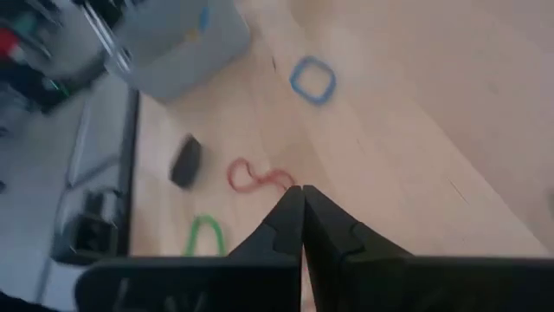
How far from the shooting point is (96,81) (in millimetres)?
600

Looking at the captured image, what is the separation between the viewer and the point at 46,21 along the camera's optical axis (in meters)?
3.777

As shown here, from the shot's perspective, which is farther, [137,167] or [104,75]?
[104,75]

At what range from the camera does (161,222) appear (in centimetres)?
30.8

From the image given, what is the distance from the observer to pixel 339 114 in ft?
0.880

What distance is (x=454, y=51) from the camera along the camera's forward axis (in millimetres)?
245

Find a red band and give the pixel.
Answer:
(253, 177)

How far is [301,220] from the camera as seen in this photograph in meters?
0.077

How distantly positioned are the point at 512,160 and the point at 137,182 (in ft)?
1.254

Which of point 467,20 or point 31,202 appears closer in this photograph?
point 467,20

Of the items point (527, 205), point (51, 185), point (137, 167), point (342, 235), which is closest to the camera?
point (342, 235)

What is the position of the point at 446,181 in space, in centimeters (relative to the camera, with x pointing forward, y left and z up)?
(19.7, -11.9, -1.8)

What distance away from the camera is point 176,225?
11.62 inches

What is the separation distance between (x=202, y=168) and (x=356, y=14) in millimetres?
250

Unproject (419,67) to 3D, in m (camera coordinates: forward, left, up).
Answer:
(0.254, -0.129, 0.080)

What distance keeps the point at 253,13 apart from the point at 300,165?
300 mm

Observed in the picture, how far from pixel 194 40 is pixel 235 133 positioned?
139mm

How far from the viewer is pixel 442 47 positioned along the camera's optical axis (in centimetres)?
25.2
